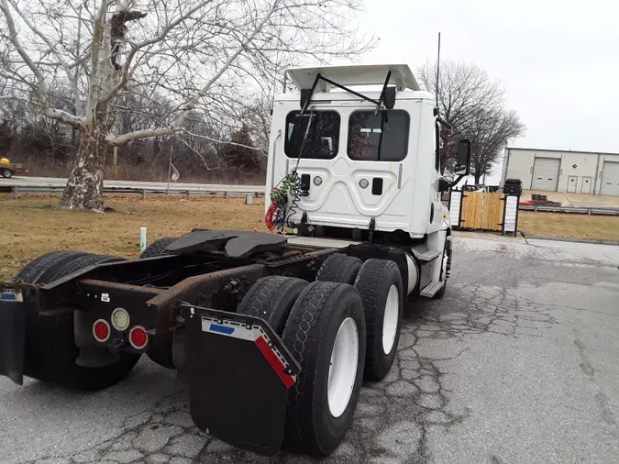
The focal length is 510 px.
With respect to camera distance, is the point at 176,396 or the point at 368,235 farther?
the point at 368,235

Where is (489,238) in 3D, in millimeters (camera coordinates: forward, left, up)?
(17922, -6343, -243)

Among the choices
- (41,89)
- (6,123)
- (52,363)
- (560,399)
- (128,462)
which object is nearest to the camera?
(128,462)

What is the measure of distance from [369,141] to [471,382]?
2941 millimetres

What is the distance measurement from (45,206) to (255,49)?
29.4ft

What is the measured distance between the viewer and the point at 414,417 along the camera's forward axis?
140 inches

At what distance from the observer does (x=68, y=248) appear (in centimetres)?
920

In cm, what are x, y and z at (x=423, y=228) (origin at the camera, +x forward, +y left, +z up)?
(582, -130, 4)

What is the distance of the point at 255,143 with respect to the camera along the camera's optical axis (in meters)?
18.5

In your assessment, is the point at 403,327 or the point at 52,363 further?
the point at 403,327

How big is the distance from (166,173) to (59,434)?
46922mm

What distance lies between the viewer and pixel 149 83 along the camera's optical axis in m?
15.0

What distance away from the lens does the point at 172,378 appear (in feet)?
13.2

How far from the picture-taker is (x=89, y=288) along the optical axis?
307 cm

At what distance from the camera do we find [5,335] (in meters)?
3.07

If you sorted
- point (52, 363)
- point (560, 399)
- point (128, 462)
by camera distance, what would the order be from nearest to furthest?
point (128, 462)
point (52, 363)
point (560, 399)

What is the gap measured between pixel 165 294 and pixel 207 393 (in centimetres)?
56

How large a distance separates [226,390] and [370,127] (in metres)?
4.07

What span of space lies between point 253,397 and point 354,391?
3.34ft

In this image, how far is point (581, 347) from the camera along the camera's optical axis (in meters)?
5.48

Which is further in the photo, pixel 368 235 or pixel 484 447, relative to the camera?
pixel 368 235

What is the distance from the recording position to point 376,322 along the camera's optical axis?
396 centimetres

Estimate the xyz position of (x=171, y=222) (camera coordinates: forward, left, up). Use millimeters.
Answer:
(15250, 4158, 289)
